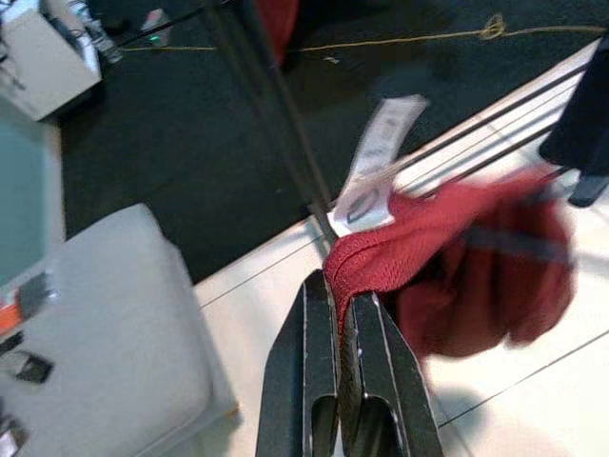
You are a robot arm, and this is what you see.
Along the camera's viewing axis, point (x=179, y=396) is 0.63m out.
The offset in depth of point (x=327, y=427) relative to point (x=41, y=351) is -0.69m.
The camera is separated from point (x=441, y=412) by 0.79m.
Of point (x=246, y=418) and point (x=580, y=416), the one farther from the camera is point (x=246, y=418).
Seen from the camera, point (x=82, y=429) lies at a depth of 0.64m.
